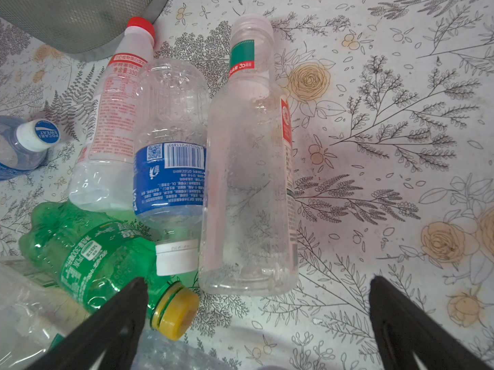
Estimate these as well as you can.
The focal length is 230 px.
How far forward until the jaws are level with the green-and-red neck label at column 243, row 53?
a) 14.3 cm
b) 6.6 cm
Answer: a
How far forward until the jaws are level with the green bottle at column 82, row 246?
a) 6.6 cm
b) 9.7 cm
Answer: a
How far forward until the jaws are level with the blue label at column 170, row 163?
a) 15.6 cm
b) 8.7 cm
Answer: b
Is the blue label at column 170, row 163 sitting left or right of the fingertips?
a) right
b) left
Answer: b
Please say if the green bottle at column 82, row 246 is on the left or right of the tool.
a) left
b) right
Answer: a
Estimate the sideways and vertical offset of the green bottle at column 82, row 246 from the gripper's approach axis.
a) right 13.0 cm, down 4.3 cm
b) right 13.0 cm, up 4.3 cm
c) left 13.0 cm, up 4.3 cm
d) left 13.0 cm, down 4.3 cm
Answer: d
